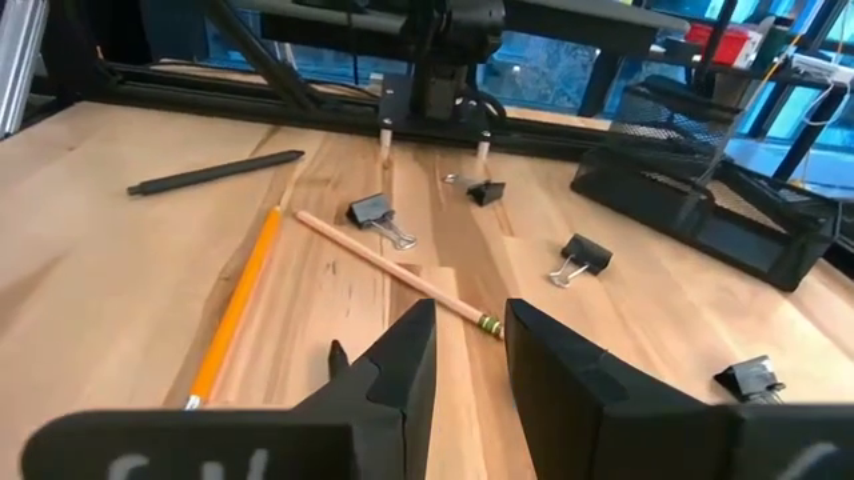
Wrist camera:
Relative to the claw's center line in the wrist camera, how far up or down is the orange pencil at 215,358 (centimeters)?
down 7.0
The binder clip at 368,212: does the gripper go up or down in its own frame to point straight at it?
down
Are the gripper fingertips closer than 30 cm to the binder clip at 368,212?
Yep.
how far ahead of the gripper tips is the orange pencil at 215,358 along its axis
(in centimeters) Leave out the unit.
7.8
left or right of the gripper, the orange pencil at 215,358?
left
